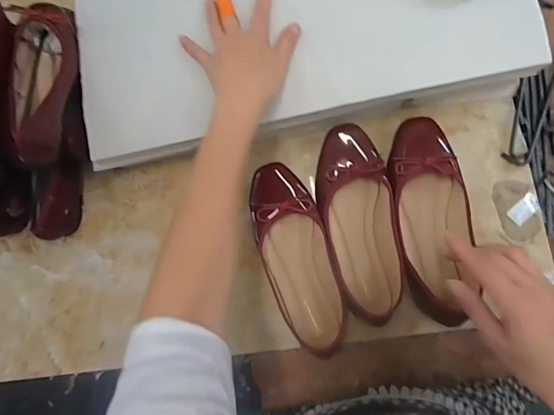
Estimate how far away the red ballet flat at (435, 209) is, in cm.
42.8
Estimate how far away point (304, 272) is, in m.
0.421
